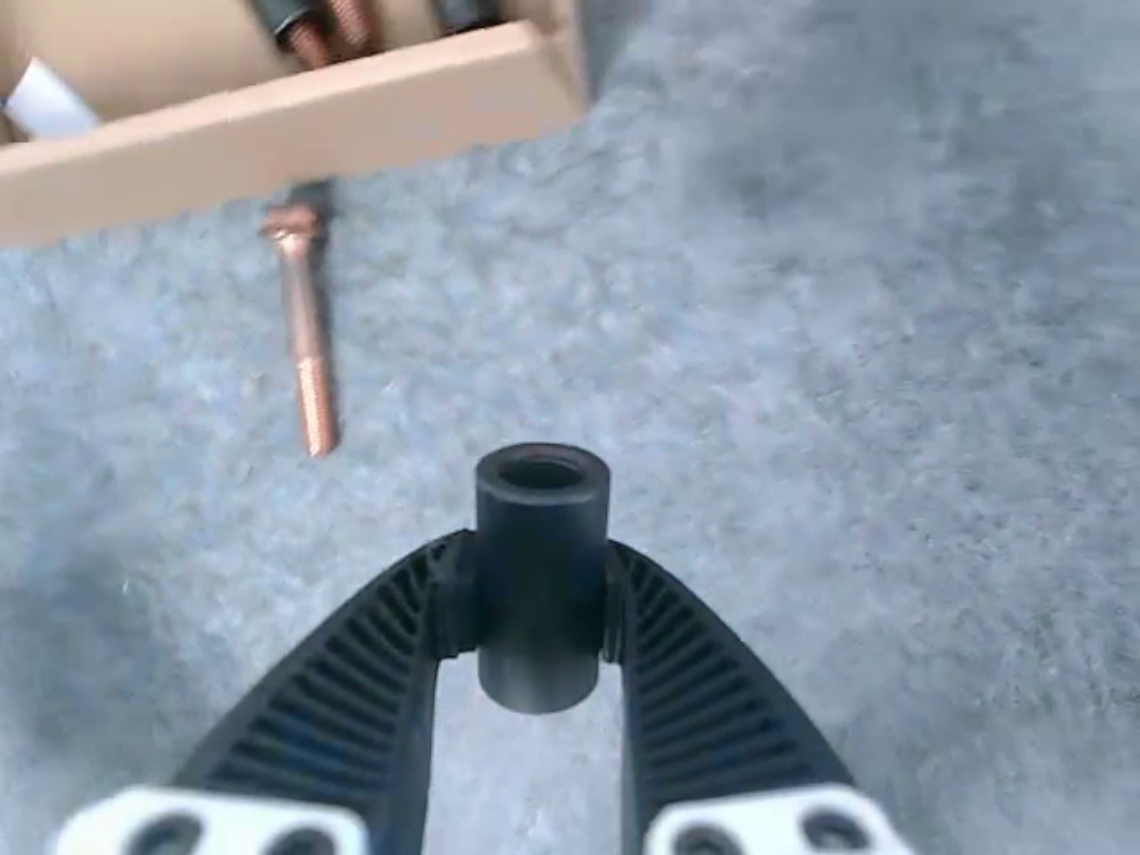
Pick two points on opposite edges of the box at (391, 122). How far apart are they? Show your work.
Real span ~ 14.8 cm
Endpoints: (105, 122), (574, 122)
Span in pixels = 574 - 105 = 469 px
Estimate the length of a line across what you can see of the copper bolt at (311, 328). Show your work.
Real span ~ 7.3 cm
Endpoints: (287, 205), (335, 446)
Span in pixels = sqrt((335 - 287)**2 + (446 - 205)**2) = 246 px
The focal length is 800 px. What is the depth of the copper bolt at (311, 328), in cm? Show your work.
Depth = focal length * real span / span in pixels = 800 * 7.3 / 246 = 23.7 cm
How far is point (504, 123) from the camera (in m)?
0.22
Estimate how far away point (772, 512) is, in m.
0.24
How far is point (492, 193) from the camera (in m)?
0.24
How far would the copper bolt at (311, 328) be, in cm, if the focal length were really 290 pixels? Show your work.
Depth = focal length * real span / span in pixels = 290 * 7.3 / 246 = 8.6 cm
